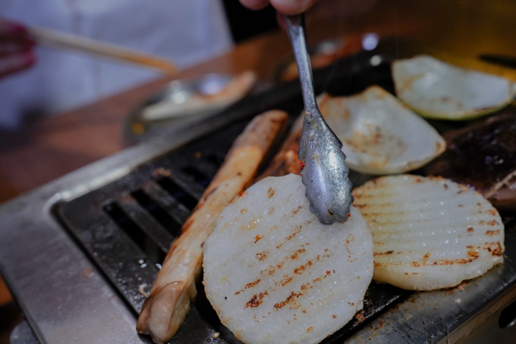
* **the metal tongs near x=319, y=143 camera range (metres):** 0.30
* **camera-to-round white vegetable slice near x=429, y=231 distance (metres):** 0.30
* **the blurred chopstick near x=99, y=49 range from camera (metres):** 0.63
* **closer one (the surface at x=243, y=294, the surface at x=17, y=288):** surface at x=243, y=294
